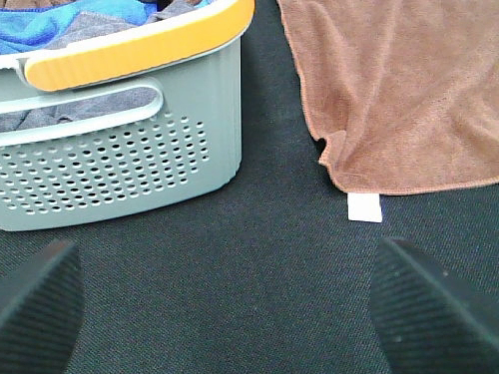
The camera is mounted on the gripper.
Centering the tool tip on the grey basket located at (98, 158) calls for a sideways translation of 3.4in left.
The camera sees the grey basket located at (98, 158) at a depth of 13.8in.
